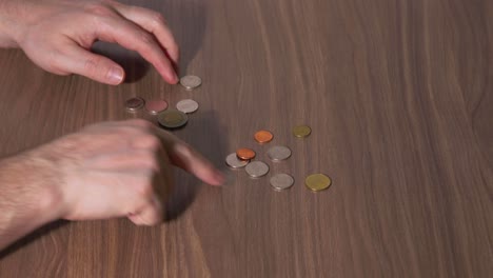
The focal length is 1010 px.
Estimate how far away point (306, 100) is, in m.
0.916
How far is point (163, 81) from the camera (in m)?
0.945
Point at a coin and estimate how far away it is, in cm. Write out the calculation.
Location: (173, 119)
Edge pixels: (158, 119), (188, 119)
Size in the image = 188 - 158 = 30 px
True size ≈ 2.6 cm
Depth = focal length × true size / size in the image = 1010 × 2.6 / 30 = 87.5 cm
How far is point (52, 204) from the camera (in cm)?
78.8
